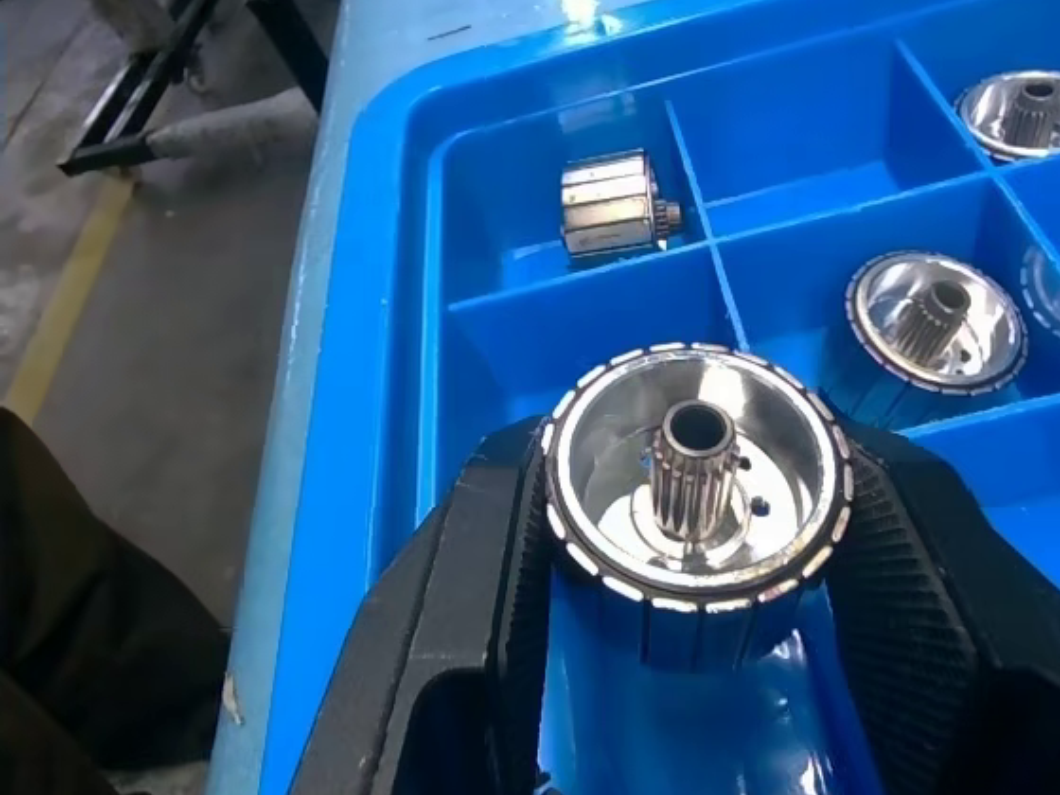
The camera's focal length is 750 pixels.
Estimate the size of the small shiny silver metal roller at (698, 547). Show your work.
Actual span ≈ 3.8 cm
Endpoints: (698, 345), (698, 669)
Span in the image = 669 - 345 = 324 px
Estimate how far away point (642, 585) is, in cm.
7.7
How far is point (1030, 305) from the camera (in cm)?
13.8
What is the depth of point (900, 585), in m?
0.072
